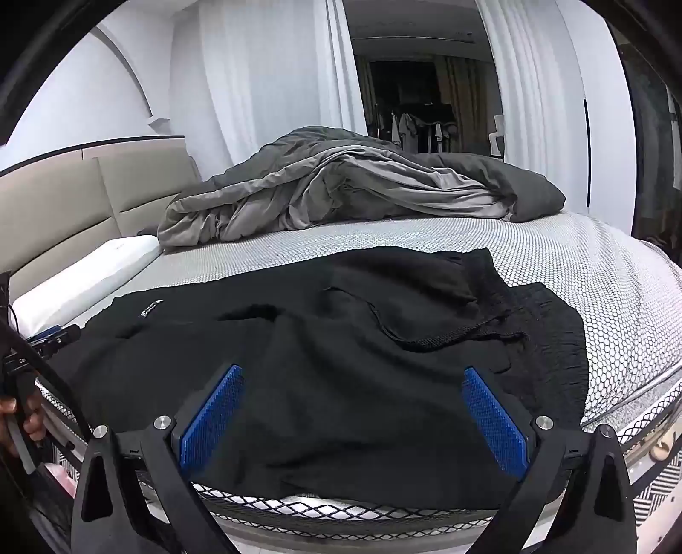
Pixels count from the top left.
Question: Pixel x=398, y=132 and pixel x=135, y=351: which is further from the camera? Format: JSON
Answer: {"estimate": "pixel x=398, y=132"}

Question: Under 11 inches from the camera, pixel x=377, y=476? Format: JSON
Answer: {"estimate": true}

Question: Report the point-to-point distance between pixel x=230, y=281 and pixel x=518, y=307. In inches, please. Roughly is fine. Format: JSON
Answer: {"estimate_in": 19}

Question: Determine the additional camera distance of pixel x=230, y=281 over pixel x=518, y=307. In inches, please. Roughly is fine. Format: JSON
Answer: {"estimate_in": 9}

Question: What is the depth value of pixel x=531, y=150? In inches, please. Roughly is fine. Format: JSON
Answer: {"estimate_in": 64}

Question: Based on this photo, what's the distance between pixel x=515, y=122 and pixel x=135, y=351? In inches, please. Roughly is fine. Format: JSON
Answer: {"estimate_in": 104}

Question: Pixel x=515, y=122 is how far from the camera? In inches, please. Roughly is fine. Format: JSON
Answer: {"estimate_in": 61}

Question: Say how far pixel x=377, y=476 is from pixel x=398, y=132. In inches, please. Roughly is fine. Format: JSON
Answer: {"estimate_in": 137}

